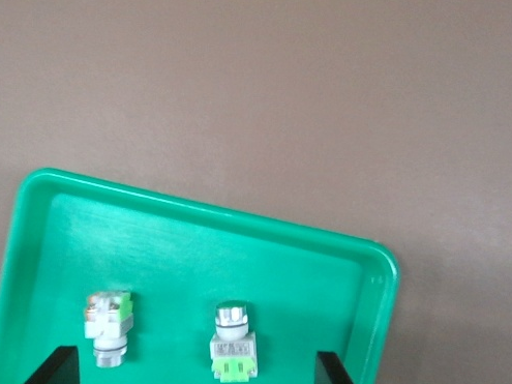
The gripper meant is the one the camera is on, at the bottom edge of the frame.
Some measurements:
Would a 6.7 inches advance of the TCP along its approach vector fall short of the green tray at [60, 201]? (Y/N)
Y.
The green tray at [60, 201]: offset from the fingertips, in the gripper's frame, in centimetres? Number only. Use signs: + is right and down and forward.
(-14.3, -6.3, 21.8)
